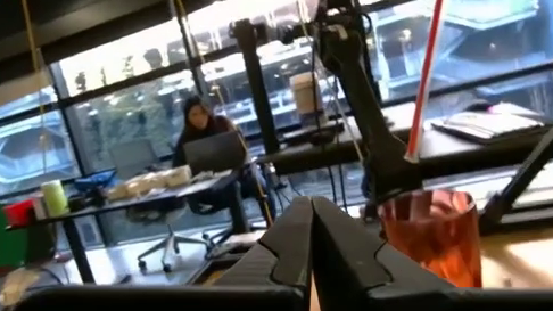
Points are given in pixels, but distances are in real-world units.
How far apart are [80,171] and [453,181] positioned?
3.785 metres

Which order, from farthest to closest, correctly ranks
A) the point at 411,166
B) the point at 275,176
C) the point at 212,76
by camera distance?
1. the point at 212,76
2. the point at 275,176
3. the point at 411,166

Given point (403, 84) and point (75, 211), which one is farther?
point (403, 84)

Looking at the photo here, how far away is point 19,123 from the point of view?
3.779m

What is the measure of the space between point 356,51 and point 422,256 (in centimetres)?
41.1

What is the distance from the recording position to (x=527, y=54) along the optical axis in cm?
281.5

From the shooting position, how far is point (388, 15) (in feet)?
9.772

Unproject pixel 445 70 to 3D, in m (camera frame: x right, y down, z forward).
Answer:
(1.378, -0.697, 2.972)

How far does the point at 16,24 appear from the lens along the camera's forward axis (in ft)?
11.449

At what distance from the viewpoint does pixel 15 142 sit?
3835 millimetres

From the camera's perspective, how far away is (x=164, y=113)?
349.8cm

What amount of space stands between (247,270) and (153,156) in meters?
3.202

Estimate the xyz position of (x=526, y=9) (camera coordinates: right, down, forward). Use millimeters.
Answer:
(1908, -1113, 2757)

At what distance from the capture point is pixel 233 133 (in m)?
2.271

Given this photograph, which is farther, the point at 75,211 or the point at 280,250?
the point at 75,211

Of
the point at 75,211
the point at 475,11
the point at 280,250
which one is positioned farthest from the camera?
the point at 475,11

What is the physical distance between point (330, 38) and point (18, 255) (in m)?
3.900

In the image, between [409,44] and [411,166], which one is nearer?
[411,166]

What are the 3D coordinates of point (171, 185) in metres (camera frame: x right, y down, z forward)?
(-0.630, 0.176, 2.207)

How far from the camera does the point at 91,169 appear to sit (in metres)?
3.733

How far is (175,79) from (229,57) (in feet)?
1.828

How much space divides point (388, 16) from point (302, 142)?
7.775 feet

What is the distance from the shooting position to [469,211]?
1.075 ft
